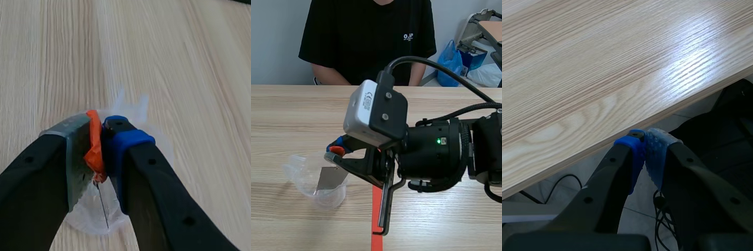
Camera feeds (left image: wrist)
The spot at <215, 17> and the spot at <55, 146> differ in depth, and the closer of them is the spot at <55, 146>.
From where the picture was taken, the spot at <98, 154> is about 5 inches away.
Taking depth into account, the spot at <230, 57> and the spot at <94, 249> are 15 inches apart.
